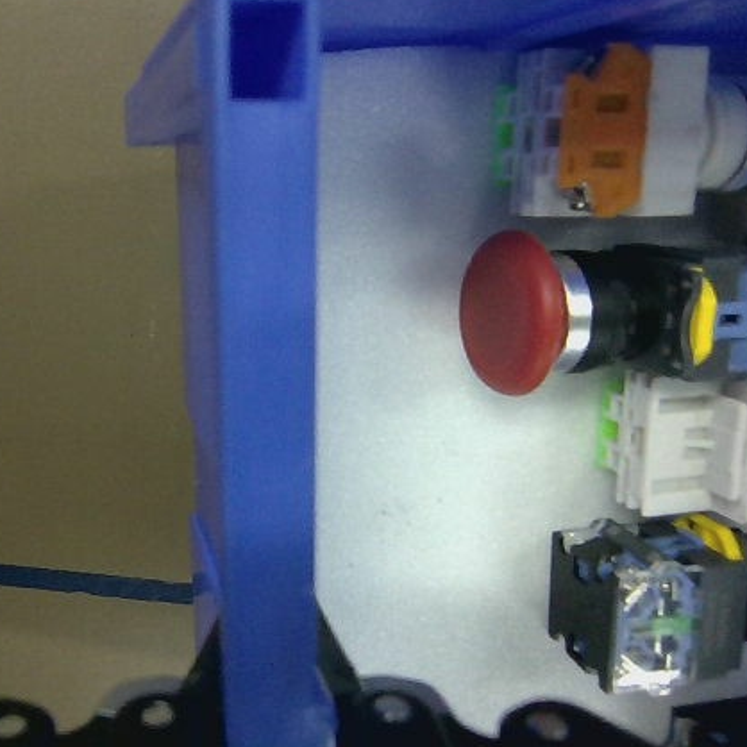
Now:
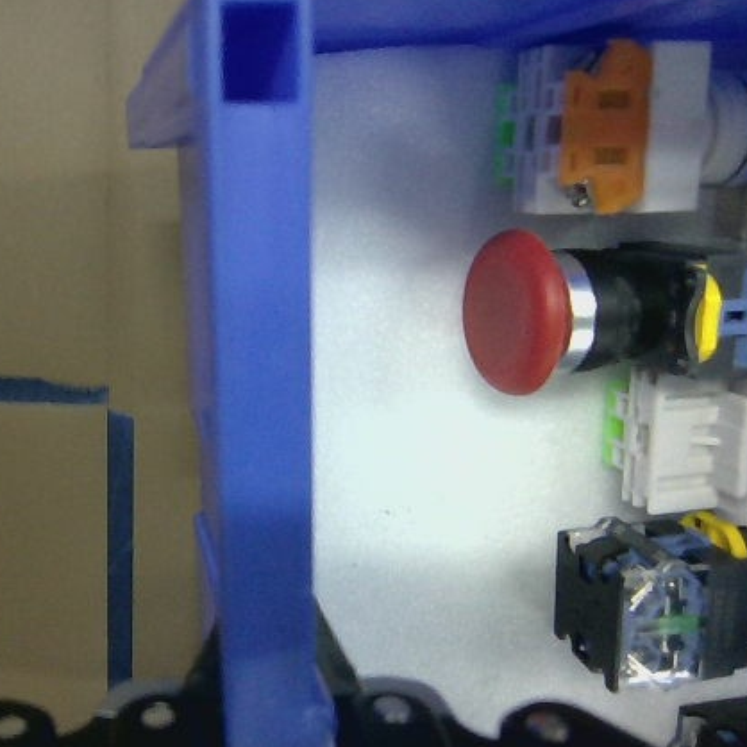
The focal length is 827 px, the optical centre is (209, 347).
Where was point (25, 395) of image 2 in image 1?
out of view
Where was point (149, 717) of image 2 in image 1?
on the gripper
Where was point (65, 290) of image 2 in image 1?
out of view
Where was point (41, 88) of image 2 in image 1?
out of view
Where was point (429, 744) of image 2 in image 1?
on the gripper
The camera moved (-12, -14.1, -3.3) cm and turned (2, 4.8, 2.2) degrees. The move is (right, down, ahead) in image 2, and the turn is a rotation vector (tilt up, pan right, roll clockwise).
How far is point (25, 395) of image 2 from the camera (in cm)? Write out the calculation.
In image 1: out of view, so can't triangulate
Depth ≈ 31.0 cm
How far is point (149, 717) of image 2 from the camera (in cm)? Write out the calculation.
In image 1: it moves with the camera, so can't triangulate
Depth ≈ 11.3 cm
